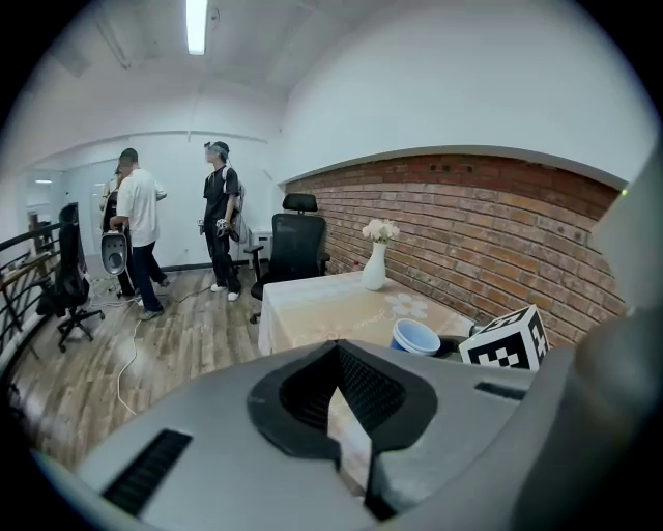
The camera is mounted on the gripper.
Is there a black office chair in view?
Yes

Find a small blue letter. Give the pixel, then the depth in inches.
Not found

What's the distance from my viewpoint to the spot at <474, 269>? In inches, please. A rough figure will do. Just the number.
23

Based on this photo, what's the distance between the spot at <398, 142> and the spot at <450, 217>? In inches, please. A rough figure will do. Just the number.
19

